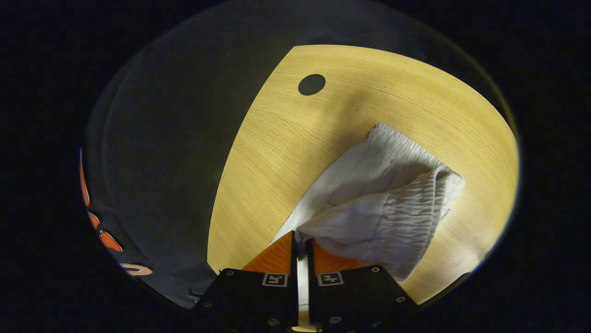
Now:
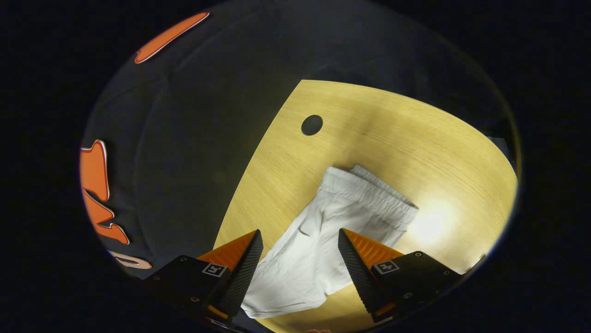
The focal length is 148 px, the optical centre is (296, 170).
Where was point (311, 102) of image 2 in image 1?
[308, 64]
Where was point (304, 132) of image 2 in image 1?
[302, 93]
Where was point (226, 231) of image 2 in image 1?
[218, 222]
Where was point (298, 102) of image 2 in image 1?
[291, 66]
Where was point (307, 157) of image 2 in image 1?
[309, 119]
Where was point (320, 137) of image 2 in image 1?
[324, 96]
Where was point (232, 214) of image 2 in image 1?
[222, 201]
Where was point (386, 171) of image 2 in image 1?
[412, 130]
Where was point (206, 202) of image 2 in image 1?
[189, 189]
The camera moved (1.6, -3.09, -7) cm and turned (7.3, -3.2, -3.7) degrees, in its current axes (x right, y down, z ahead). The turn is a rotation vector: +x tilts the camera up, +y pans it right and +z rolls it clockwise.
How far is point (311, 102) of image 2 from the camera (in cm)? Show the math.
Match in image 1: (308, 64)
Lens distortion: too large to triangulate
Depth by eye ≈ 34.3 cm
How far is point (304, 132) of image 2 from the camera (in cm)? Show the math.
Match in image 1: (302, 93)
Lens distortion: too large to triangulate
Depth by eye ≈ 33.1 cm
